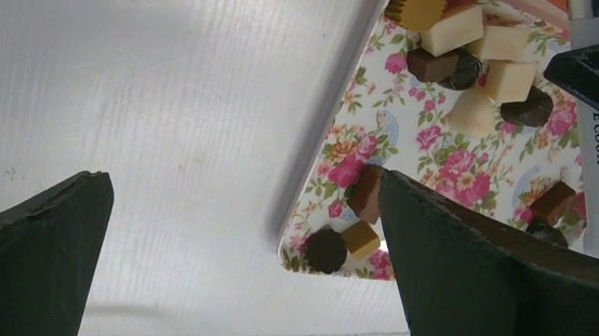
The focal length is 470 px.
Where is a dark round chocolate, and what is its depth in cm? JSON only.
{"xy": [327, 252], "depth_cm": 32.5}
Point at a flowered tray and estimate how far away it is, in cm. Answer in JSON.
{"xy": [493, 173], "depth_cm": 36.6}
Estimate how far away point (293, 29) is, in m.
0.269
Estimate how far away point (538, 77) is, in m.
0.340
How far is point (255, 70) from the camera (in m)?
0.272
